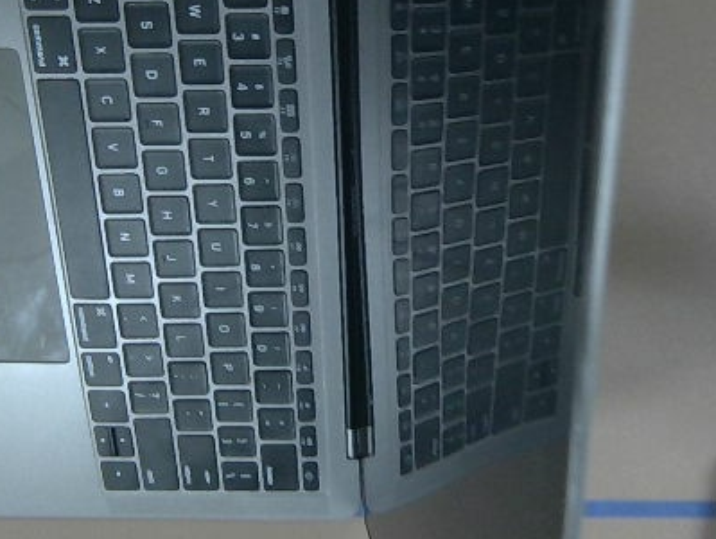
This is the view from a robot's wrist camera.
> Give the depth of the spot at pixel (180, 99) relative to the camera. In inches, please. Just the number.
12
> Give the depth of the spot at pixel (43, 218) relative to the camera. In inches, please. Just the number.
13
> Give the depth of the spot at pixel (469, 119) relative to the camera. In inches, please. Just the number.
13
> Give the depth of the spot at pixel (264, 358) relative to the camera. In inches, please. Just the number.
14
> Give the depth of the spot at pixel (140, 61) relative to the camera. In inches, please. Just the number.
12
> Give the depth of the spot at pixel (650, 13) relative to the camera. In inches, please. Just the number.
12
